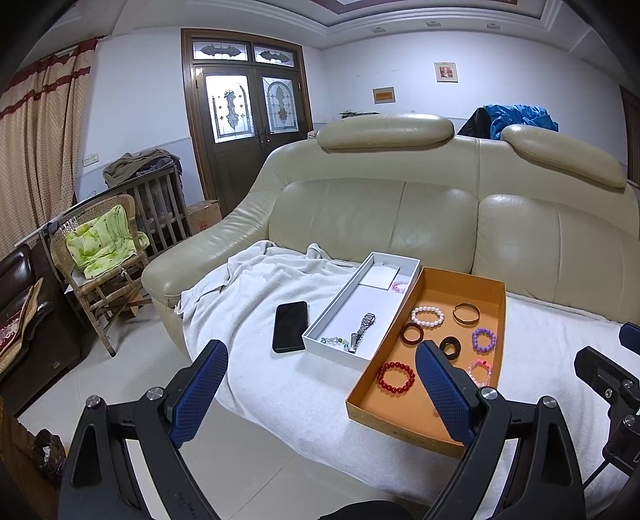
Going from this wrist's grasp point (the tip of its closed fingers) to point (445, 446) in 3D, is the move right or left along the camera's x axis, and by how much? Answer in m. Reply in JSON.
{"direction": "right", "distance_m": 0.157}

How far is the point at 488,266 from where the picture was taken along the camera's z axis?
0.535m

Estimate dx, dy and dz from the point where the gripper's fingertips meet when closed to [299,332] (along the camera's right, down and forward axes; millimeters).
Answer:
(-42, 82, 361)

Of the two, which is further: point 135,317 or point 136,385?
point 135,317

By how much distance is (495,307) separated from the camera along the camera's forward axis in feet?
1.449

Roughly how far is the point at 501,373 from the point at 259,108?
364.5 cm

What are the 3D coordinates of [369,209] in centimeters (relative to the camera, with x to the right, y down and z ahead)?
(14.9, -19.7, 71.4)

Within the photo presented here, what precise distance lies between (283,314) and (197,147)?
260.1 centimetres

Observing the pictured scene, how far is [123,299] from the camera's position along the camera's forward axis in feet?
3.954

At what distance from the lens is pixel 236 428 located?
70.1cm

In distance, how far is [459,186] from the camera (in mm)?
641

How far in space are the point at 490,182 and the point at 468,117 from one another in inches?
132.94

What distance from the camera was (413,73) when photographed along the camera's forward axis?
270.2cm

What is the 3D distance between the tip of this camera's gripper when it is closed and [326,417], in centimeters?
29.0

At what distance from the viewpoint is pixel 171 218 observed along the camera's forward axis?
1665 millimetres

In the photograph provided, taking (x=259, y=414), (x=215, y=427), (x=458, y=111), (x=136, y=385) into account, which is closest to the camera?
(x=259, y=414)

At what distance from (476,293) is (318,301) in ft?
1.214

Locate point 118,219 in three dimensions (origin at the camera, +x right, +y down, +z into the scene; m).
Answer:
(-1.218, -0.340, 1.088)

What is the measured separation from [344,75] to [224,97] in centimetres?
235.1

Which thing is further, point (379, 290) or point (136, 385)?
point (136, 385)

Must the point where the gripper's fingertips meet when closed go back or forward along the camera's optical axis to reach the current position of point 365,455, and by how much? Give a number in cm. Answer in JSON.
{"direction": "forward", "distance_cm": 15.8}

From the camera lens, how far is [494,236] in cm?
52.7

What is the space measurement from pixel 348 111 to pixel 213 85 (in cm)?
240.6

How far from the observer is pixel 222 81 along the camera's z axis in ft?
7.123

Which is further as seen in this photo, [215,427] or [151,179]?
[151,179]

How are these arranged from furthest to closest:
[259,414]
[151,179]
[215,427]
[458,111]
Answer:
[458,111] → [151,179] → [215,427] → [259,414]

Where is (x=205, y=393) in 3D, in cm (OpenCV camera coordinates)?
(-4.6, 4.8, 8.4)
